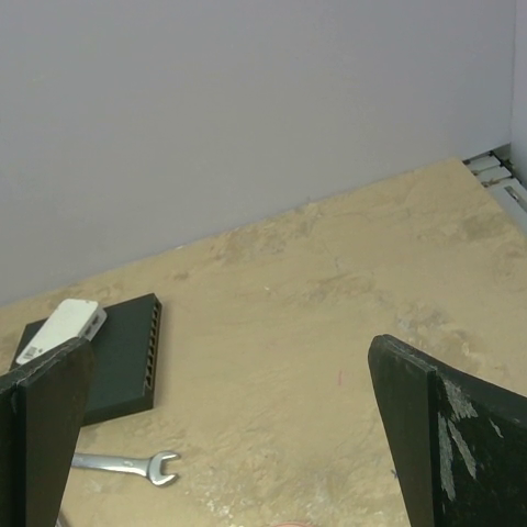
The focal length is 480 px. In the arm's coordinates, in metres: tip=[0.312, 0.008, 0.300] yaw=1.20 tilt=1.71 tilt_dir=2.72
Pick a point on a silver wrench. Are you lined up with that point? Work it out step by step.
Silver wrench: at (142, 467)
Going straight down, the gripper lands: below the picture
Gap right in the picture: about -0.201 m
Gap up in the picture: about 0.144 m
Picture right, in the arm's axes = (cos(yaw), sin(yaw)) = (cos(1.20), sin(1.20)) = (0.362, 0.932)
Picture up, in the arm's axes = (-sin(yaw), cos(yaw)) = (-0.932, 0.362)
Move = gap right * picture right + gap up * picture up = -0.201 * (0.362, 0.932) + 0.144 * (-0.932, 0.362) = (-0.207, -0.135) m
Goal = tip + move = (0.312, 0.008) + (-0.207, -0.135) = (0.105, -0.127) m
Length of the move = sqrt((-0.207)^2 + (-0.135)^2) = 0.247 m
Lined up (within 0.02 m)? 0.247 >= 0.02, so no
